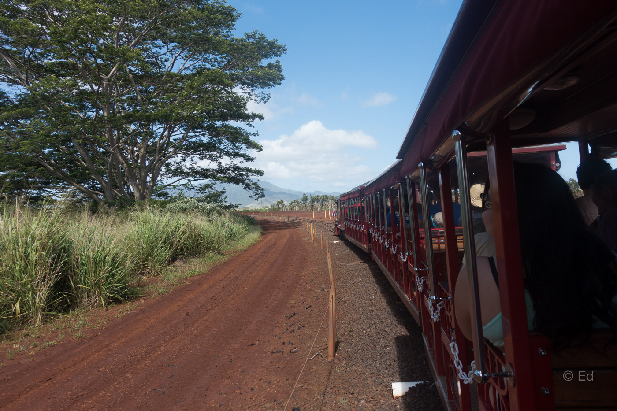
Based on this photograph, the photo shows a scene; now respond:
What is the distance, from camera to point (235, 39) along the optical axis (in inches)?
838

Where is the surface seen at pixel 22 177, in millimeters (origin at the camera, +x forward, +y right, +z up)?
(16125, -13279, 1290)

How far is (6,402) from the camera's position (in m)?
3.96

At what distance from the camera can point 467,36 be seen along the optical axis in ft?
5.26

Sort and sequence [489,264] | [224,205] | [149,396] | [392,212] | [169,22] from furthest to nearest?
[224,205], [169,22], [392,212], [149,396], [489,264]

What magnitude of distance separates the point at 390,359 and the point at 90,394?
3.67 metres

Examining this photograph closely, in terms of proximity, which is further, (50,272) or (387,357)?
(50,272)

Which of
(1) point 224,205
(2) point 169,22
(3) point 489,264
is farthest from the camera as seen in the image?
(1) point 224,205

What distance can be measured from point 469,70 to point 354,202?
43.2 ft

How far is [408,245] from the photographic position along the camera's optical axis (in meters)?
5.18

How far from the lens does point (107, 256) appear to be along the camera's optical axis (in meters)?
7.78

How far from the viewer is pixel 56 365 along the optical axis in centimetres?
486

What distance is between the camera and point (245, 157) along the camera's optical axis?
967 inches

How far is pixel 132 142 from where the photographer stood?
19.5 metres

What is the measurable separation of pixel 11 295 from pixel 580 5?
813cm

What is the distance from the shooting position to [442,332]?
2.86 meters

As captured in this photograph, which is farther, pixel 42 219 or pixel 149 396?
pixel 42 219

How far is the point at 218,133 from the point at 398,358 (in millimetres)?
19945

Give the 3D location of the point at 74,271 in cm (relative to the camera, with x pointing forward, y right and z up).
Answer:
(721, -486, -137)

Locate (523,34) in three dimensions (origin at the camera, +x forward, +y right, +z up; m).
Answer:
(0.94, 0.58, 0.46)

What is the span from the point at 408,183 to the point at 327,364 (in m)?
2.58

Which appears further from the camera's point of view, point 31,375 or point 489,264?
point 31,375

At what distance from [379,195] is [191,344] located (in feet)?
15.7
